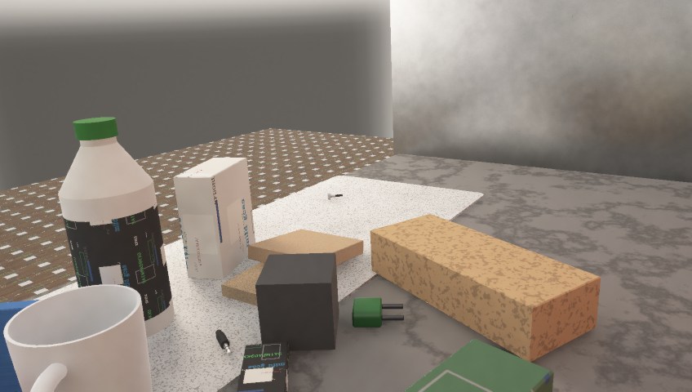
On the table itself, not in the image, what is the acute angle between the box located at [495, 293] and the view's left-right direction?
~58°
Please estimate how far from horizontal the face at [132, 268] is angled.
~90°
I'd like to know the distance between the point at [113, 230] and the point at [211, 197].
~117 millimetres
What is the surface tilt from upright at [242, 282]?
~90°
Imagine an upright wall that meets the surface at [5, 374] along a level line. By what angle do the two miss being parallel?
~0°
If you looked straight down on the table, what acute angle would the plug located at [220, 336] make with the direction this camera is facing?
~26°
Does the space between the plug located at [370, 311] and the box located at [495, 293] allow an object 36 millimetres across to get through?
nope
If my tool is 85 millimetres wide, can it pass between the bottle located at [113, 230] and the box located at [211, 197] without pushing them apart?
nope
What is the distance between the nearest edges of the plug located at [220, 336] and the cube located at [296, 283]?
~22 millimetres
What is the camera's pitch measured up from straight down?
~73°
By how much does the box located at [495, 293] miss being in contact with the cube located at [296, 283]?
~70 millimetres
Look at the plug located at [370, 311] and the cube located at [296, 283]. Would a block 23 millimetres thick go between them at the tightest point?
nope
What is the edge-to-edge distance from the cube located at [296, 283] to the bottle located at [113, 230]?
~88 millimetres
